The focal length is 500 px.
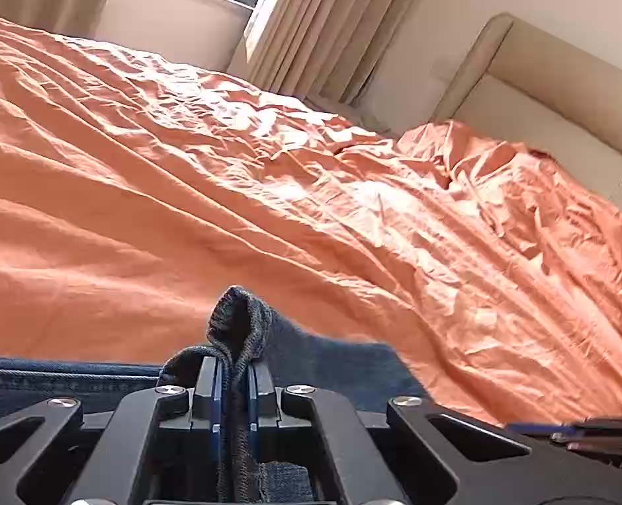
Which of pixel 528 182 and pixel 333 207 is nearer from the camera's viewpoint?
pixel 333 207

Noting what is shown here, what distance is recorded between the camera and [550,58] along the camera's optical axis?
145.0cm

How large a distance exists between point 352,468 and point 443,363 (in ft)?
1.45

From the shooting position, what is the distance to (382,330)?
48.8 cm

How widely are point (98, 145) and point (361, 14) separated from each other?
167.8 cm

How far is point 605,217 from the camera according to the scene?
39.83 inches

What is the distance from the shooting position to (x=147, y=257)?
0.39 metres

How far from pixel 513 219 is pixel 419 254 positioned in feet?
1.55

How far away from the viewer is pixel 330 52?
1898mm

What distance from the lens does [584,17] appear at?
137.2 cm

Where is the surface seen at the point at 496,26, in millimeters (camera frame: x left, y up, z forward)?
(-699, 807, 1583)

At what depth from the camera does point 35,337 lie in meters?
0.26

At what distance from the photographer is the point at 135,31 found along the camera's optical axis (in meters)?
1.50

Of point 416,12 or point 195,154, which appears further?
point 416,12

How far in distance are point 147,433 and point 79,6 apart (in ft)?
5.08

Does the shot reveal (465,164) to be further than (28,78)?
Yes

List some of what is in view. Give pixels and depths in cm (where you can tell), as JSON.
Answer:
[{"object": "leg hem", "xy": [241, 318]}, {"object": "padded headboard", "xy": [602, 127], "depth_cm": 130.7}]

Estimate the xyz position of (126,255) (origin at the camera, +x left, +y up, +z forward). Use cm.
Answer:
(14.6, -0.2, 37.7)
